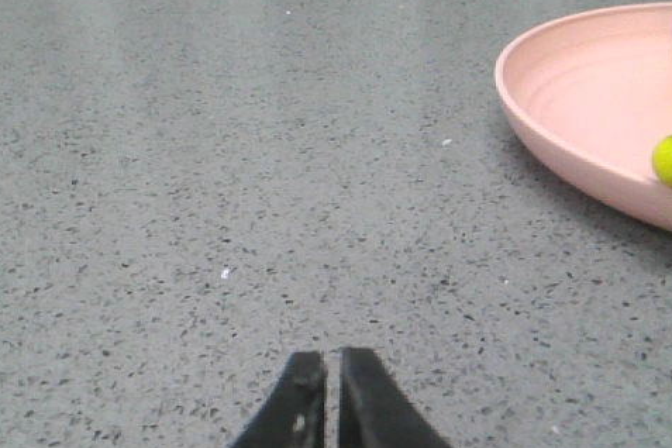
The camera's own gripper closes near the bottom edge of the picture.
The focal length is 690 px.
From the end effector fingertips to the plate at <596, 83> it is twenty-six centimetres.
